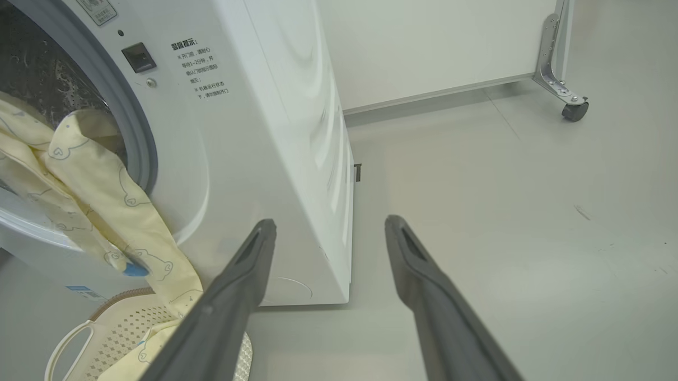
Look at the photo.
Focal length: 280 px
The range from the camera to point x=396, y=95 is 89.8 centimeters.
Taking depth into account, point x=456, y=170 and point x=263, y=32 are 60.5 centimeters apart.
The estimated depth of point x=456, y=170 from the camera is 72.6 centimeters.
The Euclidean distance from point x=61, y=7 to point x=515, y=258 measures 69.7 centimeters.
